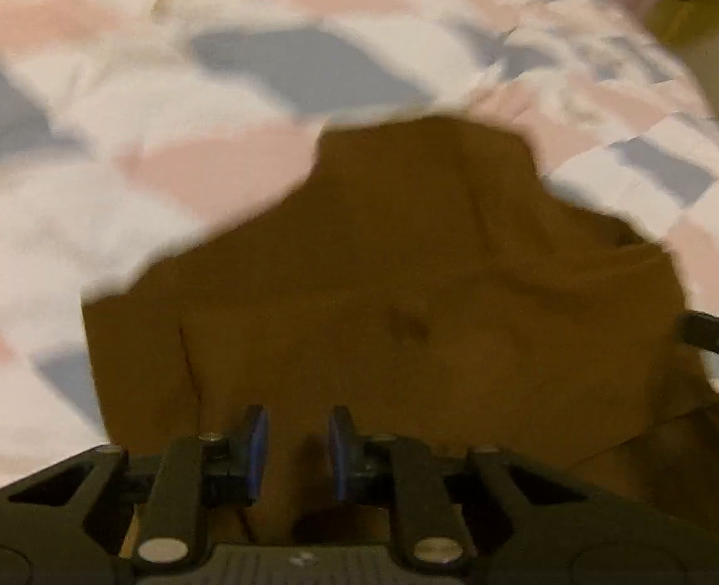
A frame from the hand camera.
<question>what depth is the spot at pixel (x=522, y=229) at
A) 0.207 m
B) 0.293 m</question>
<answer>B)</answer>
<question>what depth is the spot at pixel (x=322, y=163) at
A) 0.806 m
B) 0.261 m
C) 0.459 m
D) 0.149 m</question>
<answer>B)</answer>
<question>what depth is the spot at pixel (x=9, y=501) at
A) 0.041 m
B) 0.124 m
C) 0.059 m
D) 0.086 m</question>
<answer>C)</answer>
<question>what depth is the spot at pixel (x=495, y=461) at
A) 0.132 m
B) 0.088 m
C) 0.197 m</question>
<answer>B)</answer>
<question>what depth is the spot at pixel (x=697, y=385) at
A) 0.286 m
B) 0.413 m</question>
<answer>A)</answer>
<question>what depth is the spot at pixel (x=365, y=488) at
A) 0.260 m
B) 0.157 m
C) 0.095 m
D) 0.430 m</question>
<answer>C)</answer>
